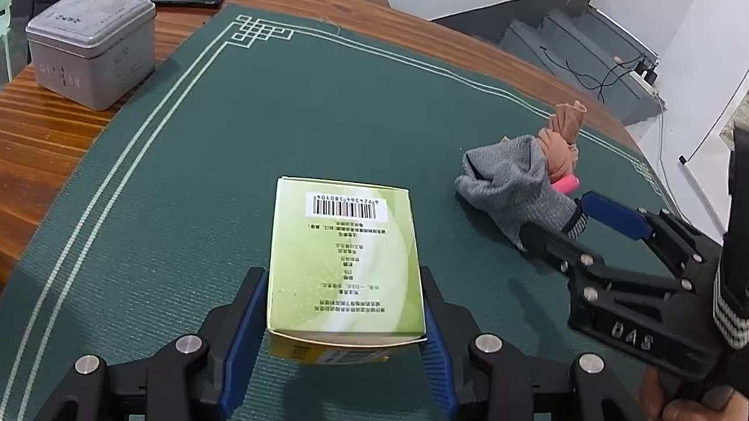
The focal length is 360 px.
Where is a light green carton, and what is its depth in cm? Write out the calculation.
Position in the image: (344, 273)
Opposite edges: (270, 268), (418, 276)
Span in pixels = sqrt((418 - 270)^2 + (276 - 268)^2) = 148 px
Real span: about 4.3 cm
Depth = focal length * real span / span in pixels = 360 * 4.3 / 148 = 10.5 cm
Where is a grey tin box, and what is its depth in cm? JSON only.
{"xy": [90, 43], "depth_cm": 19.3}
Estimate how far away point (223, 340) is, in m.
0.08
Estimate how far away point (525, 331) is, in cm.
19.5
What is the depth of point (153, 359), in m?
0.07
